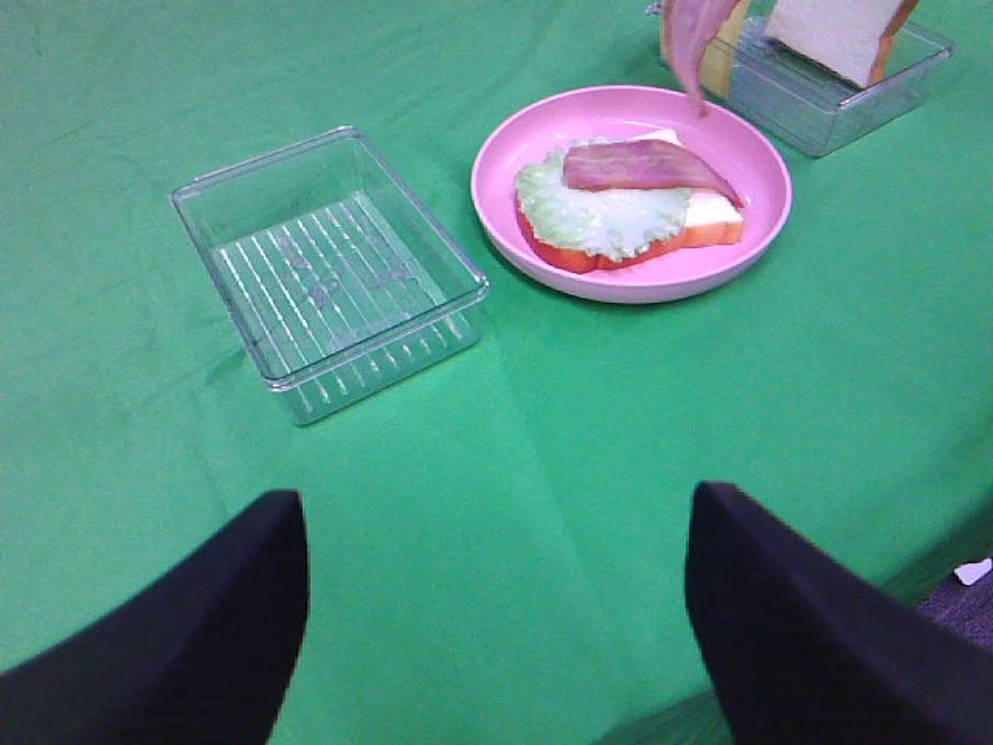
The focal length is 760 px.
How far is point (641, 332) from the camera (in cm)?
46.6
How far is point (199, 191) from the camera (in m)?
0.505
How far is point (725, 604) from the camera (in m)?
0.105
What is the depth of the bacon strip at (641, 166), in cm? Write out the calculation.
Actual span ≈ 10.3 cm
Edge pixels: (566, 159), (718, 174)
Apparent span = √((718 − 566)² + (174 − 159)²) = 153 px
Depth = focal length × actual span / apparent span = 760 × 10.3 / 153 = 51.2 cm
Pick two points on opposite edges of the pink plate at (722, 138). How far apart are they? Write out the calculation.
Actual span ≈ 20.6 cm
Edge pixels: (472, 194), (790, 194)
Apparent span = 790 − 472 = 318 px
